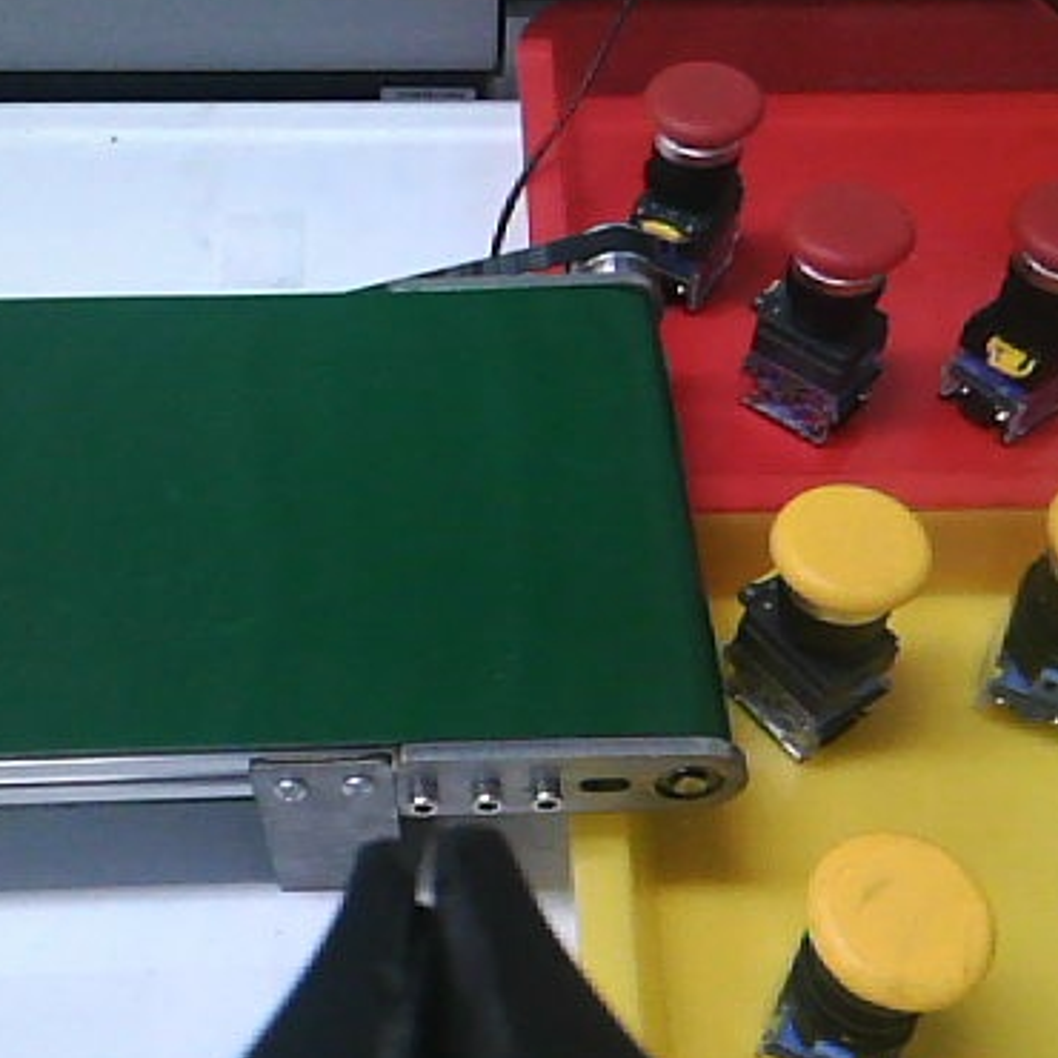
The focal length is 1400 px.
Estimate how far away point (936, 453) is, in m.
0.456
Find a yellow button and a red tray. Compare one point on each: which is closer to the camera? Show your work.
Yellow button: pixel (899, 922), depth ≈ 28.6 cm
Red tray: pixel (947, 101), depth ≈ 56.4 cm
Comparison: 28.6 < 56.4
Closer to the camera: yellow button
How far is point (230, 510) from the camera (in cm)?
36.0
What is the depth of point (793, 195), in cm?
53.4
